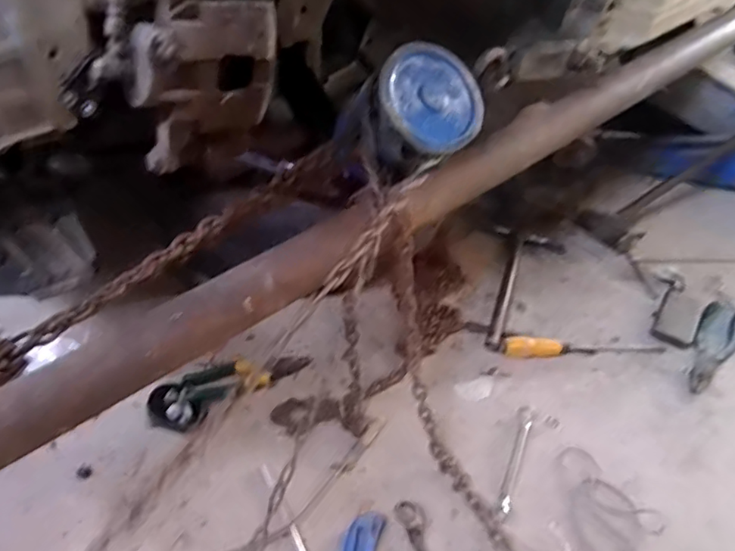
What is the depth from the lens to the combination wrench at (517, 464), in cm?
77.7
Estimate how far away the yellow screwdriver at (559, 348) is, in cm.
90.7
